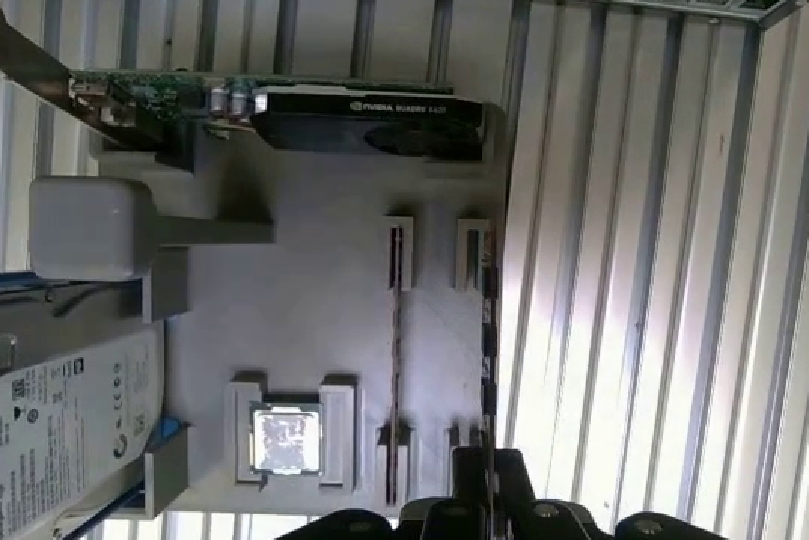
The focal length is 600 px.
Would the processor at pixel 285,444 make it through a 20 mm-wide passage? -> nope
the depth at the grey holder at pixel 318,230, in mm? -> approx. 299 mm
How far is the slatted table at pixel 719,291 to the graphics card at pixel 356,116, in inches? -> approx. 8.2 in
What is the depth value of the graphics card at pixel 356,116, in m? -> approx. 0.223 m
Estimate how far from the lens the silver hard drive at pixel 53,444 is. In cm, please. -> approx. 22.1 cm
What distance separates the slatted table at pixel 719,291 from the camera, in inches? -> approx. 12.2 in
